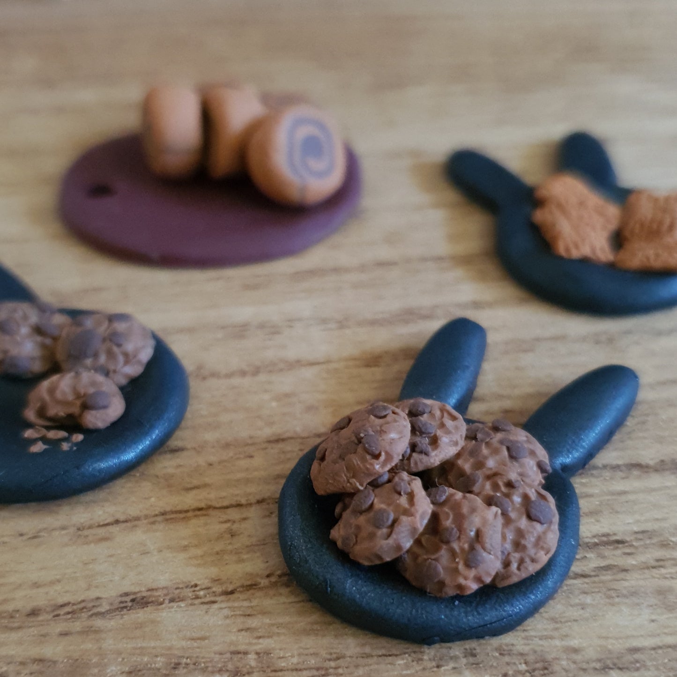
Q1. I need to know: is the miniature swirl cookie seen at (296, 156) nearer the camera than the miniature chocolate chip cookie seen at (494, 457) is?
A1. no

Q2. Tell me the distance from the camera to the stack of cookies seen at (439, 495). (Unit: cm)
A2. 8.5 centimeters

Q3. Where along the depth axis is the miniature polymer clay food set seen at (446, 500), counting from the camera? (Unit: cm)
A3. 8.5 centimeters

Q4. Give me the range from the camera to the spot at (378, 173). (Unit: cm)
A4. 14.0 centimeters

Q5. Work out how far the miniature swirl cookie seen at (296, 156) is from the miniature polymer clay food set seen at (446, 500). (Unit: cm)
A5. 5.3 centimeters

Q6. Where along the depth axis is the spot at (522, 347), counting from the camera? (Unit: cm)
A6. 11.2 centimeters

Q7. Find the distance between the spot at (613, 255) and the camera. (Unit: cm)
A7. 11.6 centimeters

